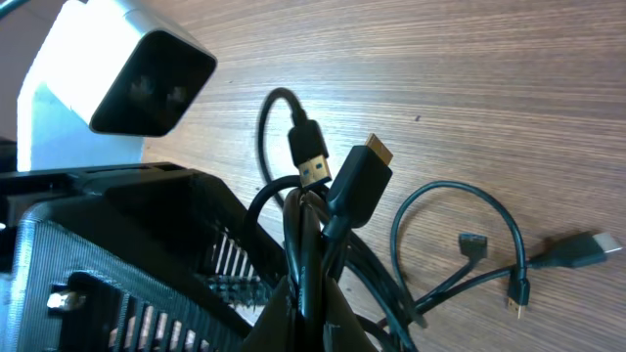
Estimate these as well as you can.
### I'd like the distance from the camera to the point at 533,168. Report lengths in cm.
25.4 cm

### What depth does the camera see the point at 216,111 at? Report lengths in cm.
48.2 cm

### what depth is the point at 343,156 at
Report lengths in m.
0.349 m

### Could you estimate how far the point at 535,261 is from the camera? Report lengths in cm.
24.0 cm

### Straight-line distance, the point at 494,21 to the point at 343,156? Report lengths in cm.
19.1 cm

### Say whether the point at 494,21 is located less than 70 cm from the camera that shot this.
yes

